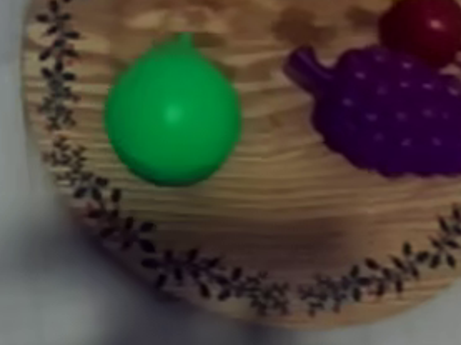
[request] Rejecting the object shown higher in the frame, which of the small red fruit @ (425, 24) or the pear would be chosen?
[reply] the pear
[request] Moving rightward in the image from the grapes @ (401, 109), is the gripper heading away from or toward the pear?
[reply] away from
[request] If the small red fruit @ (425, 24) slid into the pear, which way would the pear get knocked from the camera's view, left or right?
[reply] left
[request] If the image were displayed upside down on a monitor, which of the small red fruit @ (425, 24) or the pear would a viewer see further up the screen?
[reply] the pear
